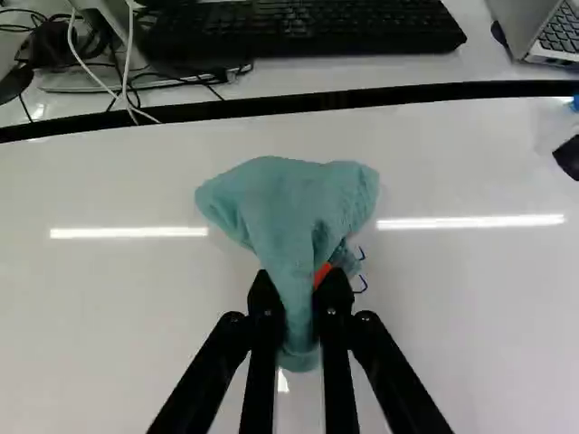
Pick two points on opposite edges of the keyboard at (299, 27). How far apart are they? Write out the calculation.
Actual span ≈ 43.2 cm
Edge pixels: (148, 32), (456, 22)
Span in pixels = √((456 − 148)² + (32 − 22)²) = 308 px
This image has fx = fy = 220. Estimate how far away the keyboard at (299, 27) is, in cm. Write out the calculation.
Depth = focal length × actual span ÷ span in pixels = 220 × 43.2 ÷ 308 = 30.9 cm
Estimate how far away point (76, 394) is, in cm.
18.2
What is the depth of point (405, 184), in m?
0.24
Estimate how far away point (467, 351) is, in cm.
18.0
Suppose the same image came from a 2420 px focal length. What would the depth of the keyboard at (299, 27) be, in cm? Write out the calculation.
Depth = focal length × actual span ÷ span in pixels = 2420 × 43.2 ÷ 308 = 339.4 cm
